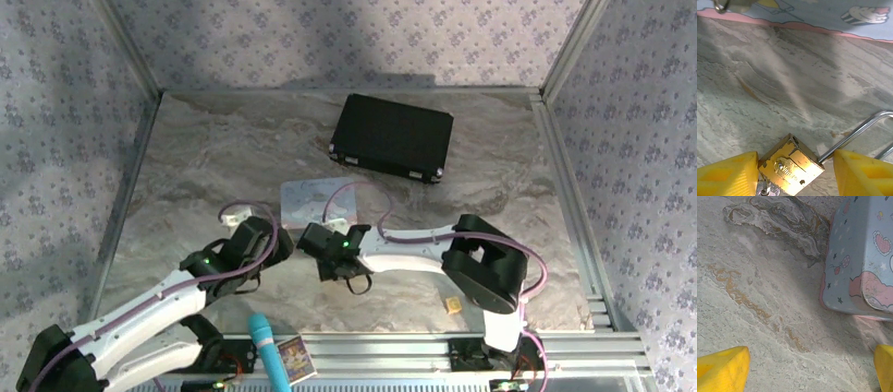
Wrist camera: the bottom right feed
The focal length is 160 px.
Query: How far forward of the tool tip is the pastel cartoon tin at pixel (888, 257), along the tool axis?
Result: roughly 2.0in
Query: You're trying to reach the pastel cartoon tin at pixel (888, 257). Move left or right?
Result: right
